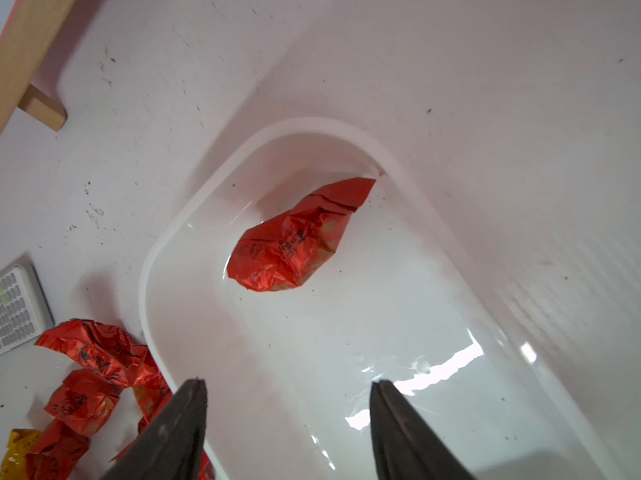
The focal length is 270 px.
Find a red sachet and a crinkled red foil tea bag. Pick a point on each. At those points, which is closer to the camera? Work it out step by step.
Red sachet: pixel (283, 249), depth ≈ 14.0 cm
Crinkled red foil tea bag: pixel (100, 345), depth ≈ 25.2 cm
Compare the depths: 14.0 < 25.2
Closer: red sachet
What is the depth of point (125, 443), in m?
0.29
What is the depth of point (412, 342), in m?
0.17
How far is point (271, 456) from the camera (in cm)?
20.2
